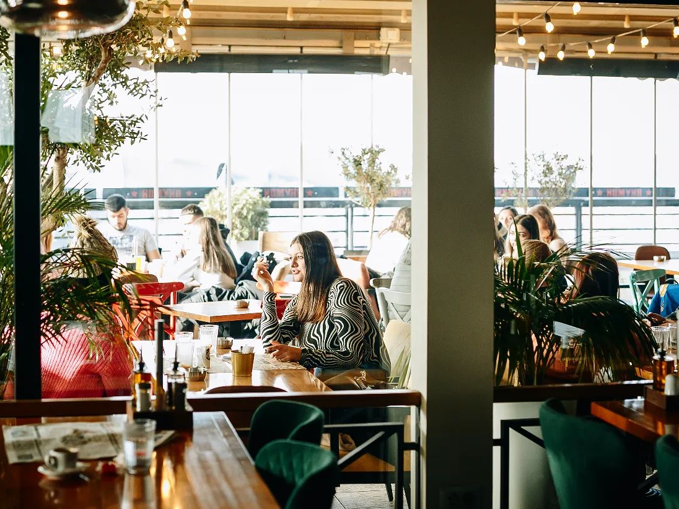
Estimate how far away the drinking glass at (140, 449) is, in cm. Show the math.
Edge pixels: (139, 418), (136, 474)
True size ≈ 16.0 cm
Apparent size = sqrt((139 - 136)^2 + (474 - 418)^2) = 56 px
Focal length ≈ 870 px
Distance from the camera = focal length * true size / apparent size = 870 * 16.0 / 56 = 248.6 cm
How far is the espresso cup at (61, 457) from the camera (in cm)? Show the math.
Edge pixels: (45, 459), (78, 459)
True size ≈ 9.1 cm
Apparent size = 78 - 45 = 33 px
Distance from the camera = focal length * true size / apparent size = 870 * 9.1 / 33 = 239.9 cm
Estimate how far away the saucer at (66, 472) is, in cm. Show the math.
Edge pixels: (37, 469), (89, 466)
True size ≈ 14.4 cm
Apparent size = sqrt((89 - 37)^2 + (469 - 466)^2) = 52 px
Distance from the camera = focal length * true size / apparent size = 870 * 14.4 / 52 = 240.9 cm
